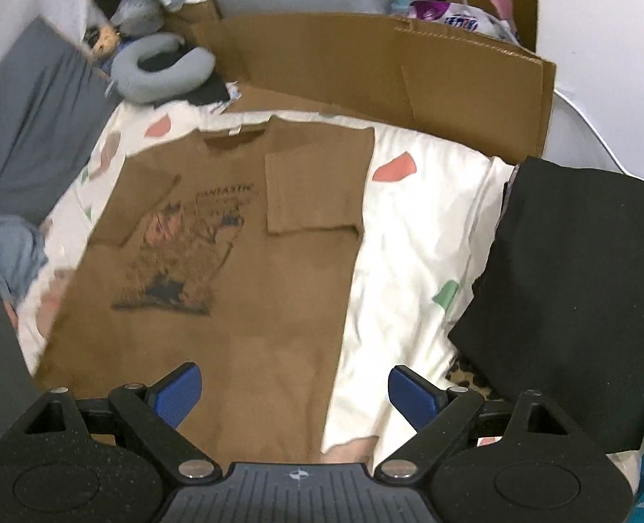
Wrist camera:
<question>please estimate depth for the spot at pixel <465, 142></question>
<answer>Around 0.538 metres.</answer>
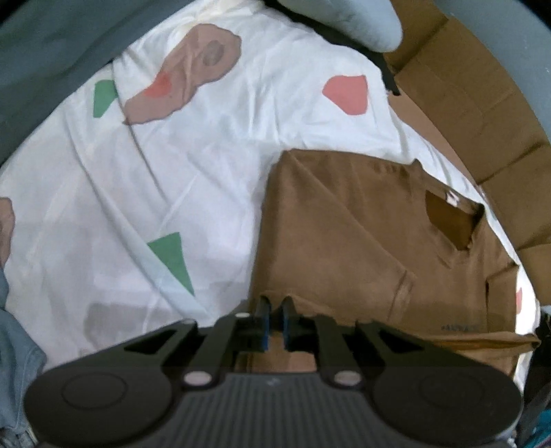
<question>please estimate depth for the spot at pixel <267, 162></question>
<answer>Around 0.229 metres.</answer>
